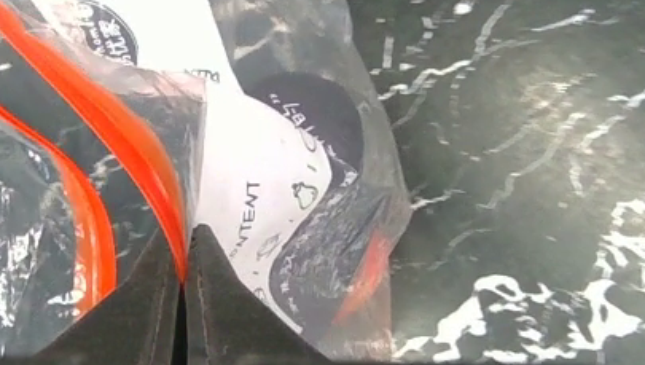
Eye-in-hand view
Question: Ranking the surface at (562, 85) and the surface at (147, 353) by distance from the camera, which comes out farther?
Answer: the surface at (562, 85)

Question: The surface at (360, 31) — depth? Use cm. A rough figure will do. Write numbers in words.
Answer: forty centimetres

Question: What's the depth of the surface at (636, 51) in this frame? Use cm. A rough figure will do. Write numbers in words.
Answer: thirty-seven centimetres

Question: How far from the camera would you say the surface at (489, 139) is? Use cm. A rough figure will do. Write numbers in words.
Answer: thirty-eight centimetres

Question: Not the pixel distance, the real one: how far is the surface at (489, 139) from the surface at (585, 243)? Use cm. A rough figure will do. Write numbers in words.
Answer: seven centimetres

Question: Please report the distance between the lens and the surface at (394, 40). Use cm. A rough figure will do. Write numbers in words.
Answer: thirty-nine centimetres

